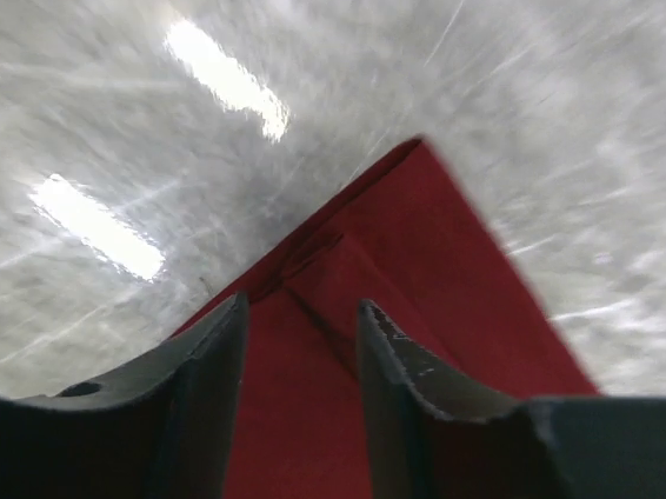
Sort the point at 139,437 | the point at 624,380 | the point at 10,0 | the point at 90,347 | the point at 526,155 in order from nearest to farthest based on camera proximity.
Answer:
the point at 139,437 → the point at 10,0 → the point at 90,347 → the point at 526,155 → the point at 624,380

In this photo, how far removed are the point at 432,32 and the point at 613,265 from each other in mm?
163

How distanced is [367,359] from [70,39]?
0.17 m

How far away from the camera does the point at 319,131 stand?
0.679ft

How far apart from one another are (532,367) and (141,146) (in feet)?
0.77

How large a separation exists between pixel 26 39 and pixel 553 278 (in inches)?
10.63

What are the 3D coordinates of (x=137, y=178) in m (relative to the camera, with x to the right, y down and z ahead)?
(-0.084, -0.031, 0.195)

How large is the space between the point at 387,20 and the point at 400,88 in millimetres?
29

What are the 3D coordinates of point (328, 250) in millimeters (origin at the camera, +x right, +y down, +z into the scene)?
(-2, 0, 220)

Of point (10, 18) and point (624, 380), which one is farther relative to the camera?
point (624, 380)

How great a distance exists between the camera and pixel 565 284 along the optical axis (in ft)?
0.84

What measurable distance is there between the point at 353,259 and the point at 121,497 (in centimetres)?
17.0

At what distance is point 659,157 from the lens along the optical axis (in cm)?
24.9

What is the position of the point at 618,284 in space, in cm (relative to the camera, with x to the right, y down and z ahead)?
(16.2, 2.0, 26.4)

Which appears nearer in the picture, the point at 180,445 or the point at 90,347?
the point at 180,445

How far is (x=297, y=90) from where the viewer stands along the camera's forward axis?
20.0 centimetres

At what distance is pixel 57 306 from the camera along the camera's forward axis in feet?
0.66

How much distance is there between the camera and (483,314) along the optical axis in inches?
9.72

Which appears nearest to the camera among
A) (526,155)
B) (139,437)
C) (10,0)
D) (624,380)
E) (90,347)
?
(139,437)

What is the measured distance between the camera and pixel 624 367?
280 millimetres

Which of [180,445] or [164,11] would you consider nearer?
[180,445]

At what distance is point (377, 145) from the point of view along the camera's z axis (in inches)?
8.43

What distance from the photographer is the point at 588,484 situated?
3.0 cm
